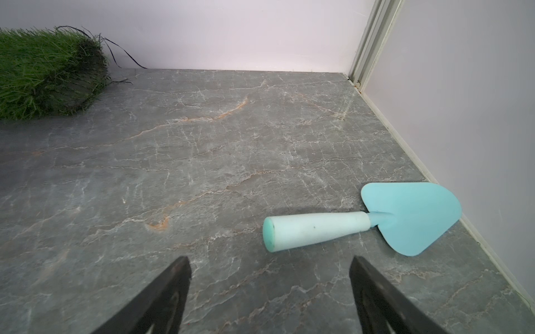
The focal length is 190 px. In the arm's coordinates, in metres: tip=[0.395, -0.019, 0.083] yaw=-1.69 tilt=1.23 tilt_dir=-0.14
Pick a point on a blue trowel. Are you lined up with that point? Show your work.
Blue trowel: pixel (405, 216)
Spot straight below the gripper: (265, 297)
Gap right in the picture ≈ 0.139 m
Gap up in the picture ≈ 0.065 m
Picture right, in the arm's axes = (cos(yaw), sin(yaw)) = (cos(-1.69), sin(-1.69)) = (-0.119, -0.993)
Picture up, in the arm's axes = (-sin(yaw), cos(yaw)) = (0.993, -0.119)
Move = gap right × picture right + gap up × picture up = 0.139 × (-0.119, -0.993) + 0.065 × (0.993, -0.119) = (0.048, -0.146) m
Target = tip + move = (0.395, -0.019) + (0.048, -0.146) = (0.443, -0.165) m
Length of the move = √(0.048² + (-0.146)²) = 0.154 m
Lined up (within 0.02 m)? 0.154 ≥ 0.02, so no
